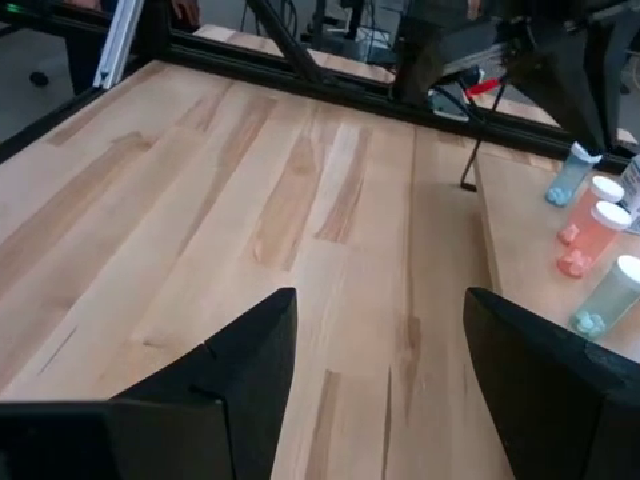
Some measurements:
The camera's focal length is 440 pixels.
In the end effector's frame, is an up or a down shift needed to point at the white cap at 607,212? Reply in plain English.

For pointing at the white cap at 607,212, the required vertical shift in gripper coordinates is down.

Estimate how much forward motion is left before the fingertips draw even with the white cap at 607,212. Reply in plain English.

Along the gripper's pointing direction, the white cap at 607,212 lies ahead of the fingertips by 21 cm.

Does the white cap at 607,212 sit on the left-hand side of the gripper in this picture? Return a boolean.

false

